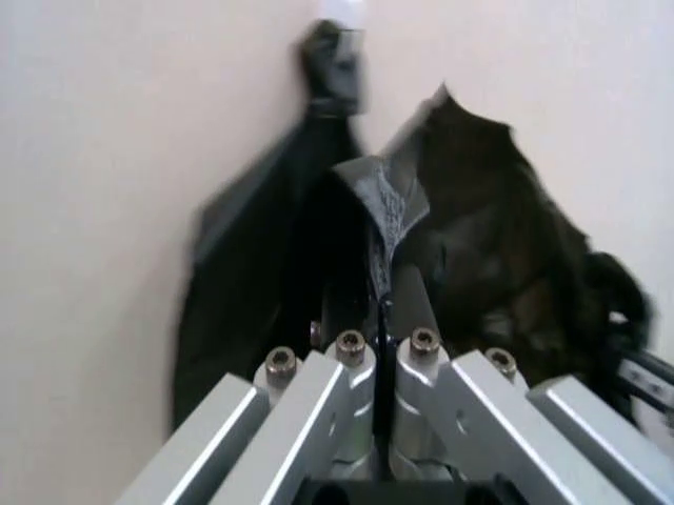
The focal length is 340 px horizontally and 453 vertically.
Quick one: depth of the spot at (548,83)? 483mm
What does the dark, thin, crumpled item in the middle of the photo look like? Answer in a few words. A black bag
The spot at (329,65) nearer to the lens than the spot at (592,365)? nope
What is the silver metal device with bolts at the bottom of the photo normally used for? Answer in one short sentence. It is used to grip and hold objects.
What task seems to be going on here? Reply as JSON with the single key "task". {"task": "handling a black bag with a gripper"}
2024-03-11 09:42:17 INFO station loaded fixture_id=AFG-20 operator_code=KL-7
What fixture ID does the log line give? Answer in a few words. AFG-20
